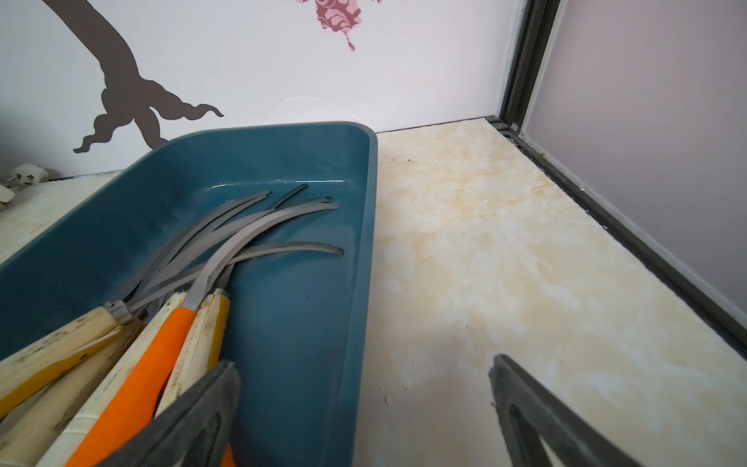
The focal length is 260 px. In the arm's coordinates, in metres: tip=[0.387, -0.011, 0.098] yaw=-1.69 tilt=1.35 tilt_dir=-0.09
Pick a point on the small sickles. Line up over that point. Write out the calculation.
Small sickles: pixel (161, 323)
Where the gripper would land: (381, 444)
Offset right in the image ~ -0.146 m
Offset up in the image ~ 0.055 m
Image right, in the arm's axes = (cos(yaw), sin(yaw)) = (cos(-1.69), sin(-1.69)) = (-0.119, -0.993)
Image up, in the arm's axes = (-sin(yaw), cos(yaw)) = (0.993, -0.119)
Move = offset right * image right + offset up * image up = -0.146 * (-0.119, -0.993) + 0.055 * (0.993, -0.119) = (0.072, 0.138) m
Target = tip + move = (0.387, -0.011) + (0.072, 0.138) = (0.459, 0.127) m
Length of the move = sqrt(0.072**2 + 0.138**2) = 0.156 m
Lined up before the move (within 0.02 m)? 0.156 >= 0.02, so no
